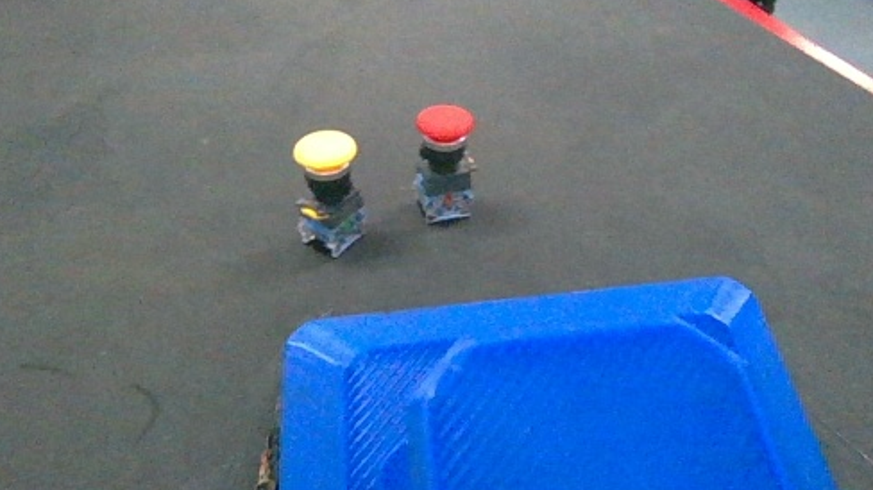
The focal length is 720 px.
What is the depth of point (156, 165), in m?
0.58
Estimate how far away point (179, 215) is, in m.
0.53
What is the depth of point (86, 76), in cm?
72.7
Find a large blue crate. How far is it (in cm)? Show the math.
Position in the image: (610, 439)
Edges: (281, 435), (813, 435)
Size in pixels = 813 - 281 = 532 px
True size: about 5.0 cm
Depth = focal length * true size / size in pixels = 720 * 5.0 / 532 = 6.8 cm
